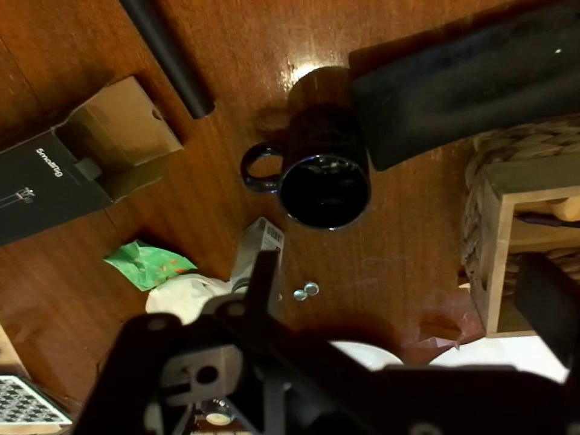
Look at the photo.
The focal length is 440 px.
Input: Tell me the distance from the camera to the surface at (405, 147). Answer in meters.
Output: 0.428 m
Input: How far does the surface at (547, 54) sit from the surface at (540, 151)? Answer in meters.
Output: 0.086 m
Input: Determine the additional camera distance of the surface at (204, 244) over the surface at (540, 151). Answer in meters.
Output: 0.194 m
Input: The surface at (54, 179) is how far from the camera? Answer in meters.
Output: 0.431 m
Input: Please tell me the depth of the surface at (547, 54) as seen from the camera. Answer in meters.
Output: 0.378 m
